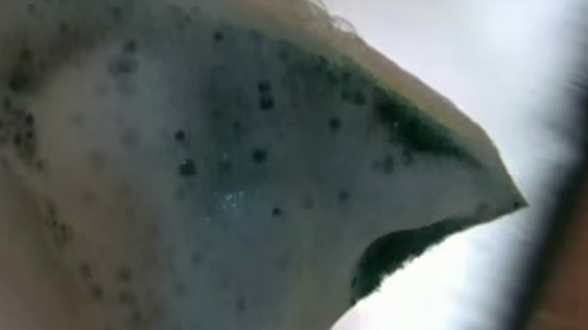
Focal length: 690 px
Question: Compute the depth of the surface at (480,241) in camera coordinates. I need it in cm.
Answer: 20.3

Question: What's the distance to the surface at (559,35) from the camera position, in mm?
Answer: 188

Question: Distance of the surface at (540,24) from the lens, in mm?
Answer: 186

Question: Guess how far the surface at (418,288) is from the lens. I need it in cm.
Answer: 20.4

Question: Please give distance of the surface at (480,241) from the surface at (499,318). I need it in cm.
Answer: 2.4

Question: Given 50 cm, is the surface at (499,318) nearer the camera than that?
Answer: yes

